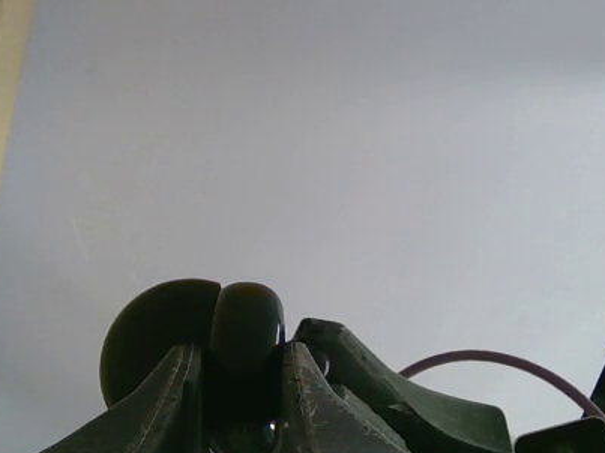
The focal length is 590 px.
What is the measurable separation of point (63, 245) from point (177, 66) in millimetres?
251

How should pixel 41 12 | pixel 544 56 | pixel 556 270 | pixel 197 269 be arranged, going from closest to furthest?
pixel 41 12
pixel 197 269
pixel 544 56
pixel 556 270

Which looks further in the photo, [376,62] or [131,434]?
[376,62]

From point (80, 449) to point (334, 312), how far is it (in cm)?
72.3

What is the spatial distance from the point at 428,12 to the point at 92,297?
1.816 feet

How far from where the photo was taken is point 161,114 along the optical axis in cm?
69.0

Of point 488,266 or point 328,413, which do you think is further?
point 488,266

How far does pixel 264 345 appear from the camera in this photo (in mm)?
138

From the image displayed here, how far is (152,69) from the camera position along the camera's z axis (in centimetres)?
68.0

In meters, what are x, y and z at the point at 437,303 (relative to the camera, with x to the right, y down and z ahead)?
(0.190, 0.110, 0.833)

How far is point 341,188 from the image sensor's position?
0.765 m

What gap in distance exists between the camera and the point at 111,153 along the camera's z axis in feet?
2.238

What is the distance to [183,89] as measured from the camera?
0.693 meters

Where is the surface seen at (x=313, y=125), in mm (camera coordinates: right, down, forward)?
(12, -126, 742)

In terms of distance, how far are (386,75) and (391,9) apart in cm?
8.0

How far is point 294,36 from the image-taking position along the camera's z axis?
719mm

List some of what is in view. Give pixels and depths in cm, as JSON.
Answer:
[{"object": "black round charging case", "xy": [248, 321], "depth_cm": 13.9}]

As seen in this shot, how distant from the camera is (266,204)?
74.1 centimetres
